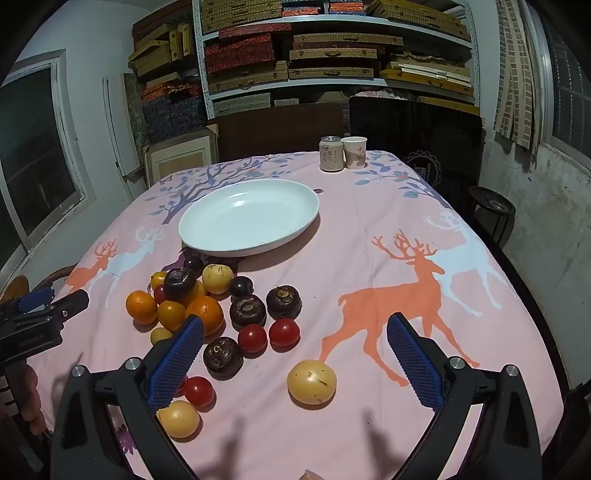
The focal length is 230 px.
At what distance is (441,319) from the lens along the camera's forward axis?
0.722ft

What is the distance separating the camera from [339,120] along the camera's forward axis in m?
1.251

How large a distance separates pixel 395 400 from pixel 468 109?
175.0cm

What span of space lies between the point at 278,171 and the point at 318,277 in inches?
16.86

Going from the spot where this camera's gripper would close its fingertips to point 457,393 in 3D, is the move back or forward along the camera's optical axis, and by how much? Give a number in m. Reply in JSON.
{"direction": "back", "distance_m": 0.082}

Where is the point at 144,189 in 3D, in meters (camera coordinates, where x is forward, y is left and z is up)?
(1.500, 1.247, 0.504)

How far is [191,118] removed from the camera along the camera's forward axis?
4.382 feet

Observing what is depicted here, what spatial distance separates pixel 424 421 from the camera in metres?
0.137

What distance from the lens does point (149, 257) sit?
14.48 inches

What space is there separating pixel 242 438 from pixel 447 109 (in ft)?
5.621

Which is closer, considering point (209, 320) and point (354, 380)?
point (354, 380)

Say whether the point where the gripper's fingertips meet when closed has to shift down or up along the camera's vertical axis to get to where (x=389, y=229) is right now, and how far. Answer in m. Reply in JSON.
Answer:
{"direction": "up", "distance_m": 0.073}

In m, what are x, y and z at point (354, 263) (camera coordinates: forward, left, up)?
(0.308, -0.079, -0.016)

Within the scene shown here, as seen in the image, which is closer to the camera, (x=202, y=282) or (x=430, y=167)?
(x=202, y=282)

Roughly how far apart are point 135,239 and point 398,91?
165.0 cm

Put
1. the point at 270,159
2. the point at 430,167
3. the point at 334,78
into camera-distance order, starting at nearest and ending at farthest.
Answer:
the point at 270,159
the point at 334,78
the point at 430,167

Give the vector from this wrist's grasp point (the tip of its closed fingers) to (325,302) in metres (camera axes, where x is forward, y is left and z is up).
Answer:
(0.133, -0.032, -0.024)

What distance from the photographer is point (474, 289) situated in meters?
0.237

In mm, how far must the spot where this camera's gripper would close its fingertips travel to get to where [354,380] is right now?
115

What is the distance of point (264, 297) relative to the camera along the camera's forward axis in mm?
281

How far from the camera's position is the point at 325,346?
0.712ft

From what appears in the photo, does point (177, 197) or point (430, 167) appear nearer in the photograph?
point (177, 197)

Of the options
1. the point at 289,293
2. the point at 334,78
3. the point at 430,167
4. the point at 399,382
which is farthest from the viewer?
the point at 430,167

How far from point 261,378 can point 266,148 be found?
4.727ft

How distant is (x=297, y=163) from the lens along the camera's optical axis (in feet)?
2.143

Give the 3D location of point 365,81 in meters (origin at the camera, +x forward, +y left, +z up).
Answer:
(1.094, -0.426, 1.073)

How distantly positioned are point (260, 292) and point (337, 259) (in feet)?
0.383
